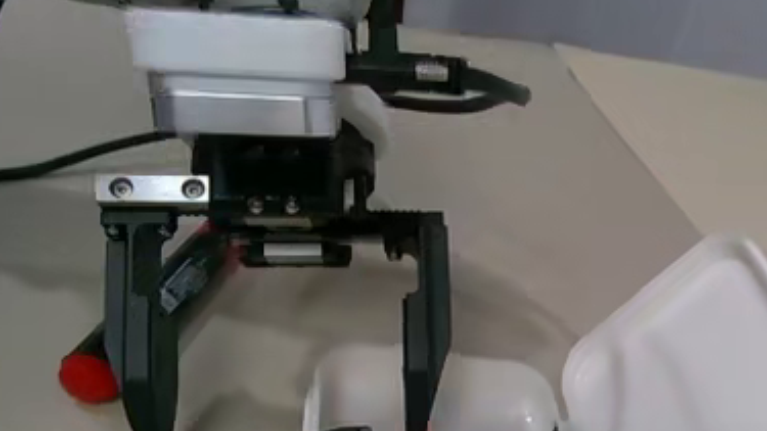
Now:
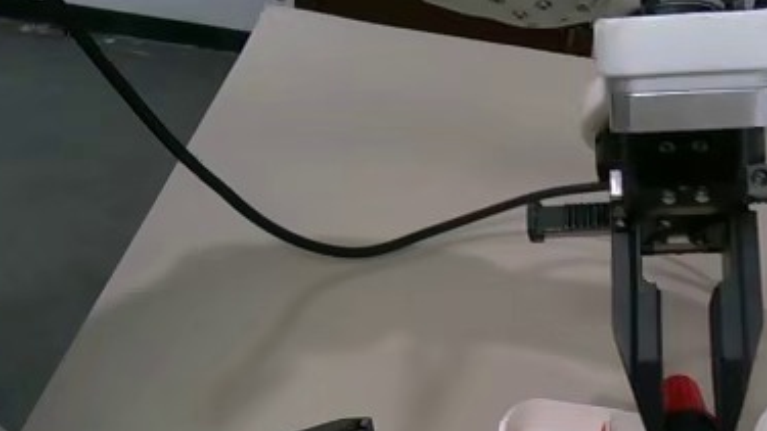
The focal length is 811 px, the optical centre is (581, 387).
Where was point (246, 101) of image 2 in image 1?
[5, 62]
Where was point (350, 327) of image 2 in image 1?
hidden
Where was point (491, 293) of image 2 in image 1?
hidden
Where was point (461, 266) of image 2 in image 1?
hidden
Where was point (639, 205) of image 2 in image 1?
moved
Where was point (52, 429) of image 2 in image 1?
out of view
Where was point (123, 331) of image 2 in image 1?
out of view
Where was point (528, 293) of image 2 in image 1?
hidden
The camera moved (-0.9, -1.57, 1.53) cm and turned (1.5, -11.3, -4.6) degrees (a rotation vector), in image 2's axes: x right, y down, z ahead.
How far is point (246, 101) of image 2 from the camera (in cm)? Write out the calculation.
In image 1: (5, 62)
Lens distortion: too large to triangulate
Depth by eye ≈ 46.0 cm
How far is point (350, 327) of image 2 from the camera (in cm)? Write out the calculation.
In image 1: hidden, so can't triangulate
Depth by eye ≈ 31.8 cm
